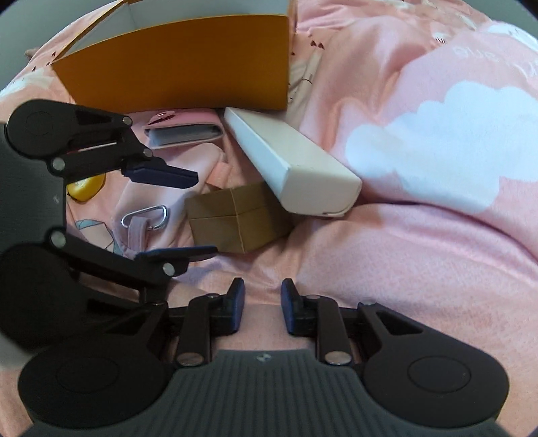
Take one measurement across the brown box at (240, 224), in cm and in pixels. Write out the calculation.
Actual span ~ 4.1 cm
Opposite edges: (233, 189), (246, 252)
Apparent span = sqrt((246 - 233)**2 + (252 - 189)**2) = 64 px
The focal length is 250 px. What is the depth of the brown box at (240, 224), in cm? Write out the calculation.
Distance = focal length * actual span / apparent span = 250 * 4.1 / 64 = 16.0 cm
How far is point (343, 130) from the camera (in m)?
0.189
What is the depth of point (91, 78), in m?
0.204
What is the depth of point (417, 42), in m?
0.164
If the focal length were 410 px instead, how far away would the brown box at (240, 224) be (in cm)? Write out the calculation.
Distance = focal length * actual span / apparent span = 410 * 4.1 / 64 = 26.3 cm
